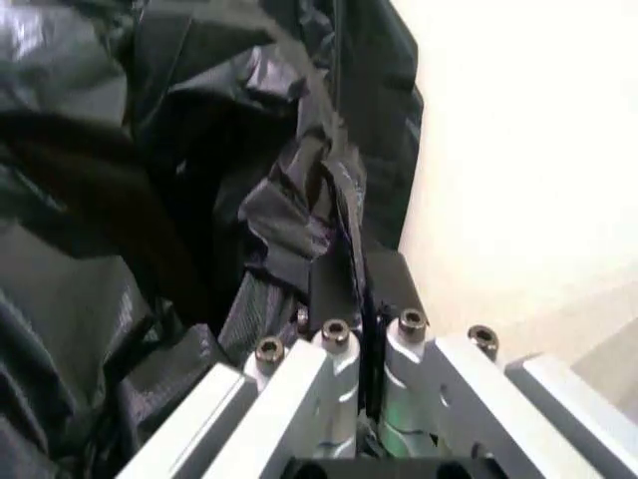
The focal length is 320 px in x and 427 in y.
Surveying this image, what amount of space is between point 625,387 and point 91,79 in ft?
2.281

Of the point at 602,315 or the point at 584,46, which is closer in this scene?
the point at 584,46

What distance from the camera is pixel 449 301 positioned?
1.627 ft

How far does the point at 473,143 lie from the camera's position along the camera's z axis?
15.93 inches

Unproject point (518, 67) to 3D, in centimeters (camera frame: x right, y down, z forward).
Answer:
(23.1, -14.7, 36.3)

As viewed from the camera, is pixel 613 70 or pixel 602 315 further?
pixel 602 315

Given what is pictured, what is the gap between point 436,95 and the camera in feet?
1.302

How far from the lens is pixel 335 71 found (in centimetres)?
36.5

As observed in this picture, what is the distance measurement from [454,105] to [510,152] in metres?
0.083

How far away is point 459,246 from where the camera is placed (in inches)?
18.09

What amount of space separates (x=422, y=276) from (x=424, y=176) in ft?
0.396

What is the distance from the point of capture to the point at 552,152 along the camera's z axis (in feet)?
1.263

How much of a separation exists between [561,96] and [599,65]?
0.037 meters

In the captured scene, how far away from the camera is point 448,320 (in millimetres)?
509

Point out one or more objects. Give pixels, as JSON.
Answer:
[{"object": "bag", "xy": [300, 201]}]

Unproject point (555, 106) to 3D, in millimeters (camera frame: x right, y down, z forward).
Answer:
(276, -115, 367)

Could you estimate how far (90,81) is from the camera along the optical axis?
19.2 cm
